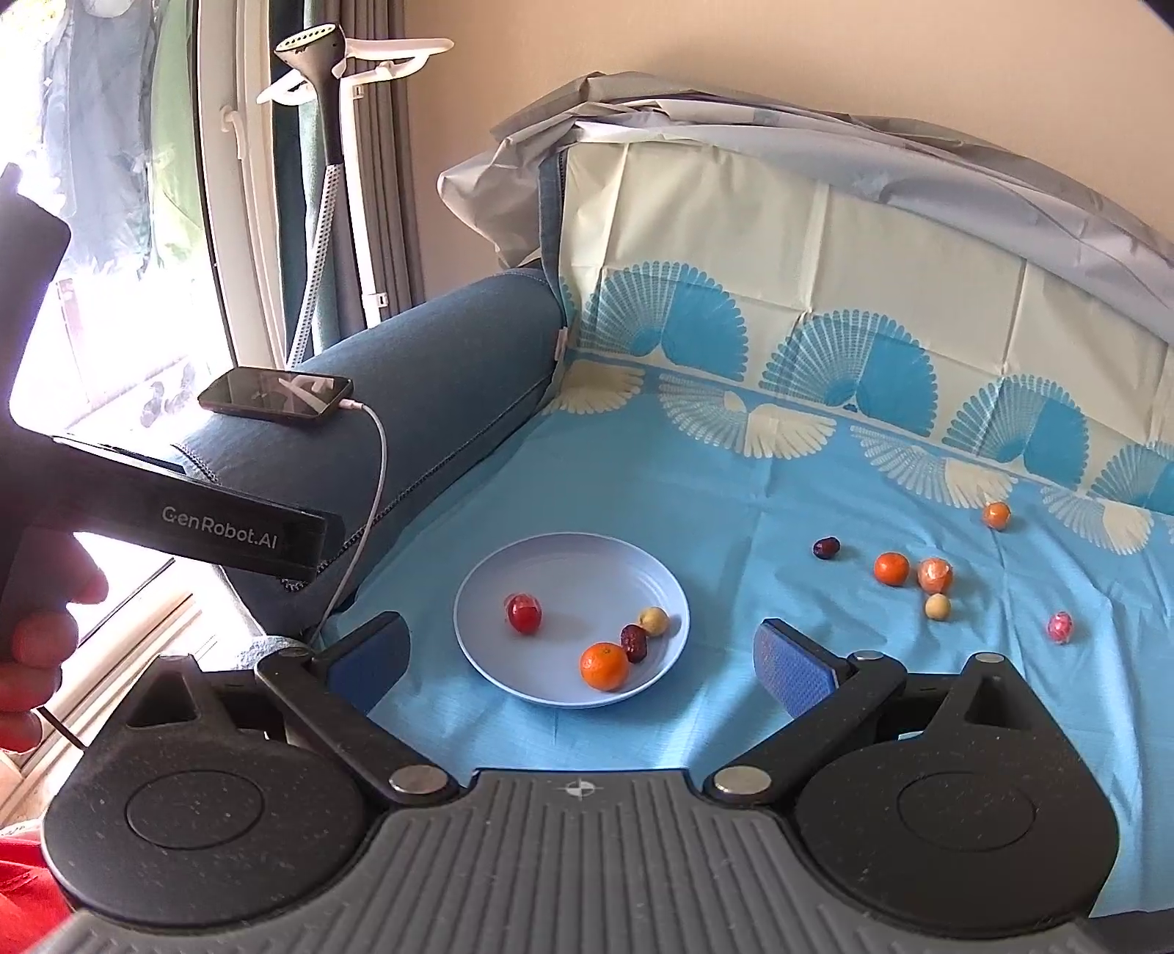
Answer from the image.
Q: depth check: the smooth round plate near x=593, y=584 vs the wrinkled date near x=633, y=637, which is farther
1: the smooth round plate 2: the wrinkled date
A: 1: the smooth round plate
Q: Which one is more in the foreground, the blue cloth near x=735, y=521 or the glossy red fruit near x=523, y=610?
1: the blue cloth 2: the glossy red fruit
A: 2: the glossy red fruit
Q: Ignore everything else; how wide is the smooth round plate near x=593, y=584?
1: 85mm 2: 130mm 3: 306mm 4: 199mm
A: 4: 199mm
